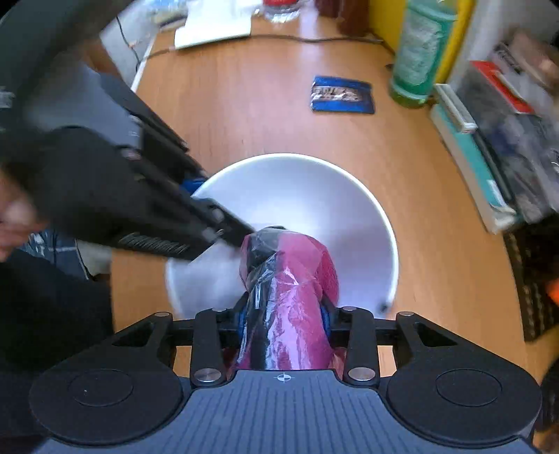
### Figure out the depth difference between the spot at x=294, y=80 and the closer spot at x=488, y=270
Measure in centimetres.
7.4 centimetres.

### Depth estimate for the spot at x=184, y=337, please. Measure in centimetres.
8.7 centimetres.

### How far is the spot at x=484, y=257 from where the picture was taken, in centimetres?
18.3 centimetres.

